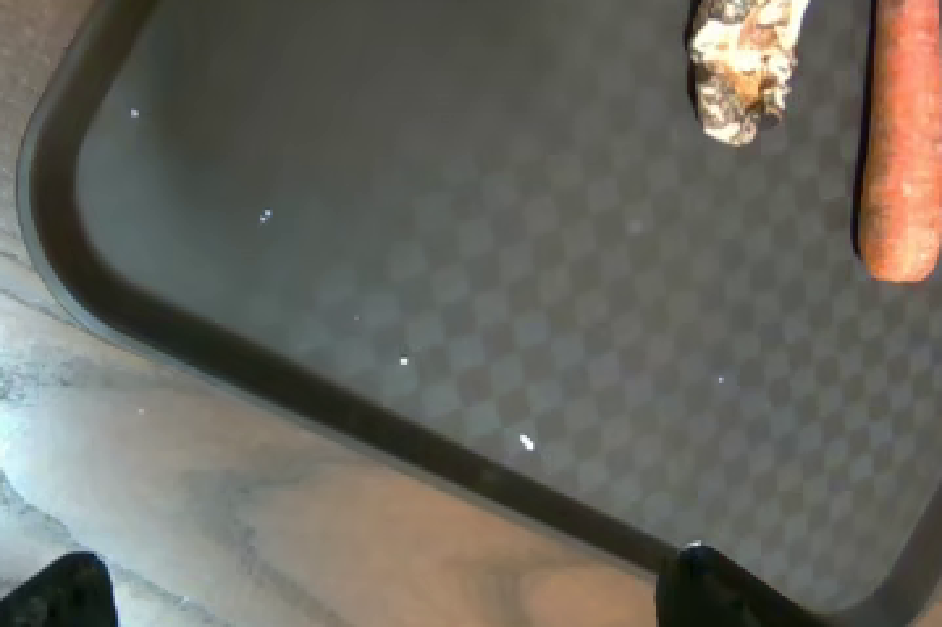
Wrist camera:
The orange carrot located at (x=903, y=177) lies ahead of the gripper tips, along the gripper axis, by 23.1 cm.
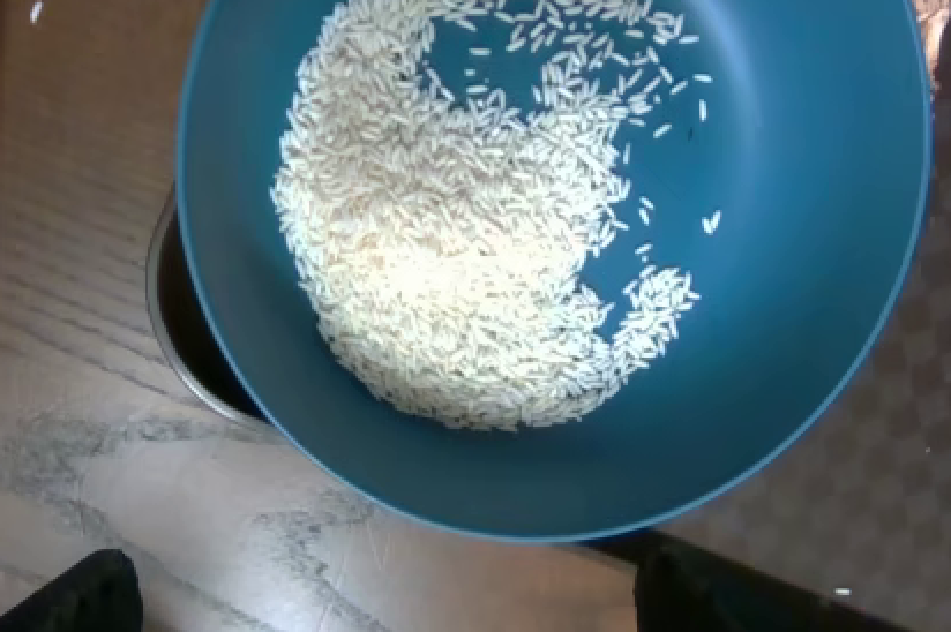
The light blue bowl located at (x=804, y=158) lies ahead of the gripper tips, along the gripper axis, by 15.6 cm.
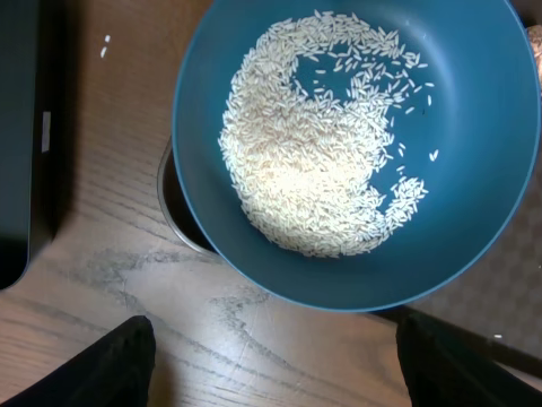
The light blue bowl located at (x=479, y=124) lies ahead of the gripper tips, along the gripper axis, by 15.6 cm.
